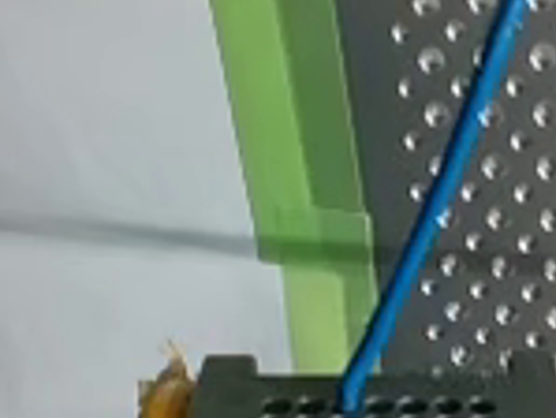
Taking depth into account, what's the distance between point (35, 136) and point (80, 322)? approximately 3.6 inches
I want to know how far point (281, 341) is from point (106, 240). approximately 3.5 inches
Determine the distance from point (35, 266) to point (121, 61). approximately 4.7 inches
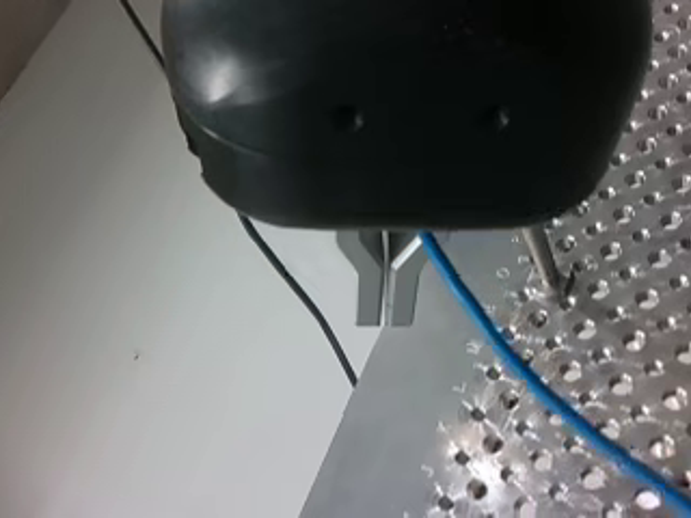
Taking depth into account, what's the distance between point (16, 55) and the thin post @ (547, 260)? approximately 96.6 inches
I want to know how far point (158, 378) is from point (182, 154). approximately 24.0 inches
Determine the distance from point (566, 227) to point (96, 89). approximately 77.8 inches
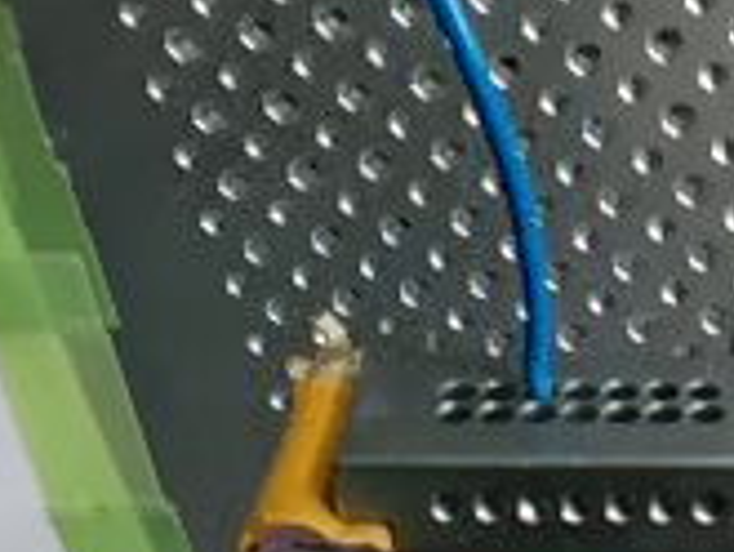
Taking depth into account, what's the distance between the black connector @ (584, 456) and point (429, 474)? approximately 0.5 inches
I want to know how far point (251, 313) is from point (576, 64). approximately 4.8 inches
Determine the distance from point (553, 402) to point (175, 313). approximately 11.1 inches
